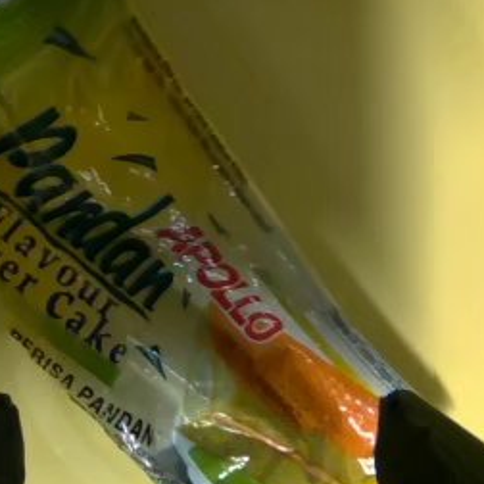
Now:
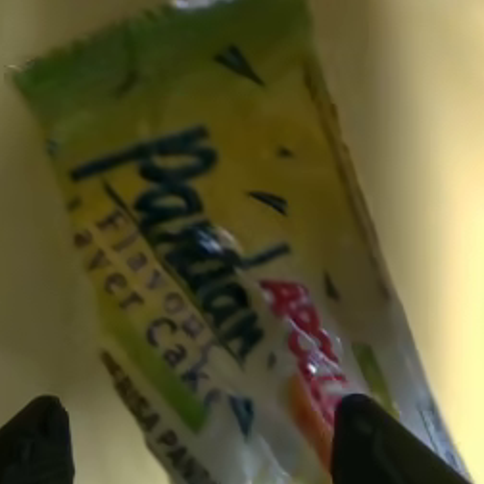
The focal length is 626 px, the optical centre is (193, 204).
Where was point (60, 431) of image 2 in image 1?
on the gripper
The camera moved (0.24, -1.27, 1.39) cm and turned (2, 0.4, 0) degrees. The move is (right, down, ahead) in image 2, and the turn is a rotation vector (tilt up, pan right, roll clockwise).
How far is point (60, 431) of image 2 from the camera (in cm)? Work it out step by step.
Match in image 1: it moves with the camera, so can't triangulate
Estimated depth ≈ 9.4 cm
